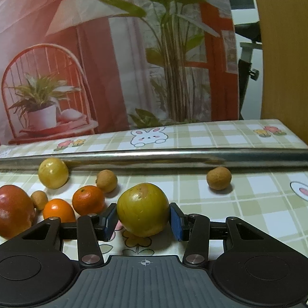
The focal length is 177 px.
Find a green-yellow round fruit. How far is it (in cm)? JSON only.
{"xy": [142, 209], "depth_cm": 11.6}
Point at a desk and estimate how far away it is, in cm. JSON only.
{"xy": [258, 213], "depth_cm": 15.3}
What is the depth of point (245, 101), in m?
0.756
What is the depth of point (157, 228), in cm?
12.2
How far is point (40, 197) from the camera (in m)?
0.207
